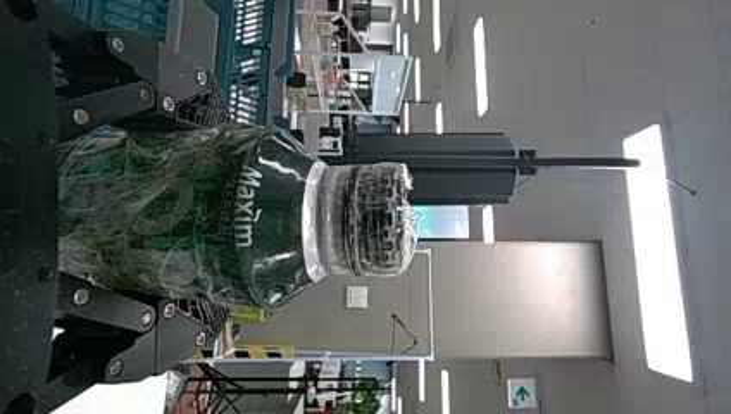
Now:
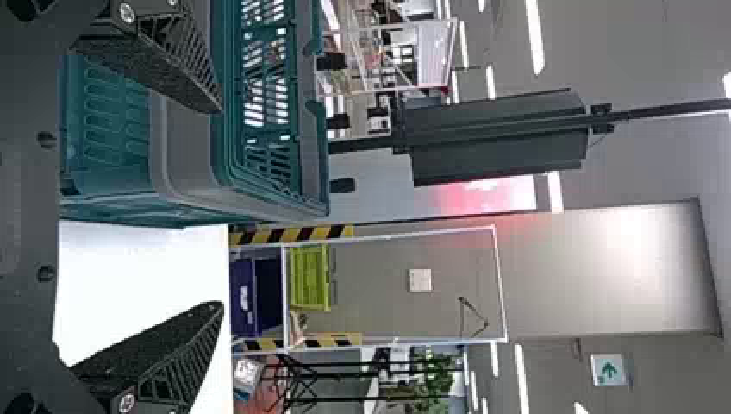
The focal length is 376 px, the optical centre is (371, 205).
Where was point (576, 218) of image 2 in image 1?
[502, 249]
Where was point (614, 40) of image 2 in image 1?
[545, 96]
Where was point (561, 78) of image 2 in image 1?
[501, 122]
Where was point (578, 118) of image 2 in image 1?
[508, 159]
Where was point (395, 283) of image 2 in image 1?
[333, 299]
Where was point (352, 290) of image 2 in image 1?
[289, 303]
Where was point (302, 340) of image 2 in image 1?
[232, 351]
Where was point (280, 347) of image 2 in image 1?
[208, 357]
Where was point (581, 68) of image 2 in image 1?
[518, 116]
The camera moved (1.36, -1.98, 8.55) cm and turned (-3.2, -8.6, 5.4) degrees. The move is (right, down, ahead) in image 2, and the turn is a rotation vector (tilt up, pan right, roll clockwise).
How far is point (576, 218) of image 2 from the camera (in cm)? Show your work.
Same point in image 1: (502, 249)
Lens distortion: small
Corrected for the turn = (502, 249) rotated by (3.2, 8.6, -5.4) degrees = (571, 214)
Parallax in x = 571 − 576 = -5 px, too small to triangulate
Estimated depth ≈ 210.9 cm
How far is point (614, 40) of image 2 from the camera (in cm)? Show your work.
Same point in image 1: (545, 96)
Lens distortion: small
Corrected for the turn = (545, 96) rotated by (3.2, 8.6, -5.4) degrees = (610, 42)
Parallax in x = 610 − 614 = -4 px, too small to triangulate
Estimated depth ≈ 270.5 cm
